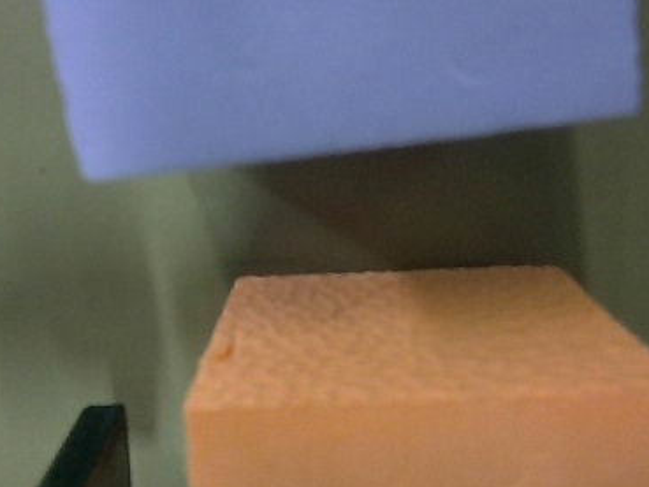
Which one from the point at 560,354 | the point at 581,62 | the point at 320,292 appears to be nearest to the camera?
the point at 581,62

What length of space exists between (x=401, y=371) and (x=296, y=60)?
4.5 centimetres

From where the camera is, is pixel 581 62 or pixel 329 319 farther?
pixel 329 319

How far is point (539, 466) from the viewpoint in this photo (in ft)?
0.340

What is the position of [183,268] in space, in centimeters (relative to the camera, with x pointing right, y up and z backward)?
(-2.7, -0.5, -15.3)

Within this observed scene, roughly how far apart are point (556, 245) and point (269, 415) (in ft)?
0.244

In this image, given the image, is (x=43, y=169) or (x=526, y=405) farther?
(x=43, y=169)

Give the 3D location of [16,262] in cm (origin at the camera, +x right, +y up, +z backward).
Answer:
(-5.8, -0.4, -15.3)

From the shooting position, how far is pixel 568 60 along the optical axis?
8.8 cm

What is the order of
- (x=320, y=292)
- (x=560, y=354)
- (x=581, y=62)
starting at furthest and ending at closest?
(x=320, y=292), (x=560, y=354), (x=581, y=62)

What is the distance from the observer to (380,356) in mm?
116

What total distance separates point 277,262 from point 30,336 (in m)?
0.050

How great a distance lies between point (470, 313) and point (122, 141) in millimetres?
66

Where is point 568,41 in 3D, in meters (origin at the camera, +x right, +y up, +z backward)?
(0.026, 0.022, -0.087)

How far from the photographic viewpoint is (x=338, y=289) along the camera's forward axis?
145 mm

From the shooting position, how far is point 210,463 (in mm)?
103

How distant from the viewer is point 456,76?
0.088m

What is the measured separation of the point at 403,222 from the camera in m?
0.152

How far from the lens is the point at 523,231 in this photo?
0.152 m

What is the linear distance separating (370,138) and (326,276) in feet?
0.214

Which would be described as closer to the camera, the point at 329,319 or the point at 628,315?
the point at 329,319

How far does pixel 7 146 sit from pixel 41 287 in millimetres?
27

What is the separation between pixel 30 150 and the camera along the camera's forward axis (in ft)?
0.492
